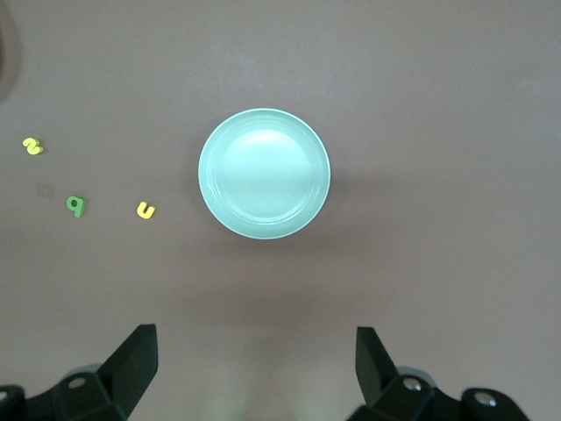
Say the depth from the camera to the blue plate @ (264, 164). Roughly 53.0 cm.
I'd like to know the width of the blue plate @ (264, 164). Probably around 19.8 cm.
